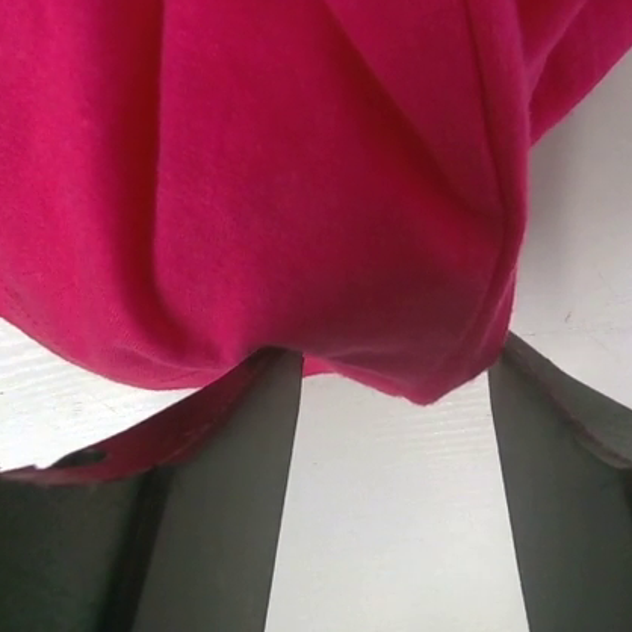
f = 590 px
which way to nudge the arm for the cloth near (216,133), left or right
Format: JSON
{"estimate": "left"}
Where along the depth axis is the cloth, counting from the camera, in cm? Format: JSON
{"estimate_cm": 9.7}
